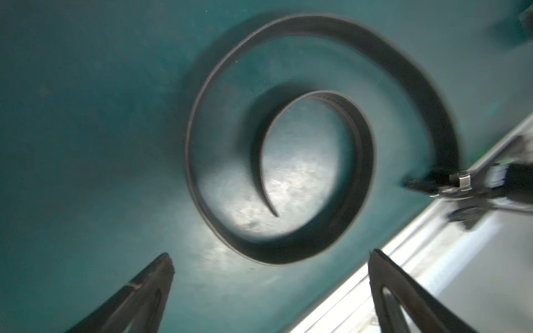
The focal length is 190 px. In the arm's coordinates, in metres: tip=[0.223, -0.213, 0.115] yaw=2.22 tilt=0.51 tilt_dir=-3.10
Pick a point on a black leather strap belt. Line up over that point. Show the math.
Black leather strap belt: at (319, 234)
Going straight down, the gripper lands at: (234, 208)
Gap right in the picture ~ 0.102 m
Gap up in the picture ~ -0.037 m
Picture right, in the arm's axes = (cos(yaw), sin(yaw)) = (cos(2.22), sin(2.22)) = (-0.605, 0.797)
Picture up, in the arm's axes = (-sin(yaw), cos(yaw)) = (-0.797, -0.605)
Move = gap right * picture right + gap up * picture up = 0.102 * (-0.605, 0.797) + (-0.037) * (-0.797, -0.605) = (-0.032, 0.104) m
Target = tip + move = (0.223, -0.213) + (-0.032, 0.104) = (0.191, -0.109) m
Length of the move = sqrt((-0.032)**2 + 0.104**2) = 0.109 m
Lined up before the move (within 0.02 m)? 0.109 >= 0.02, so no
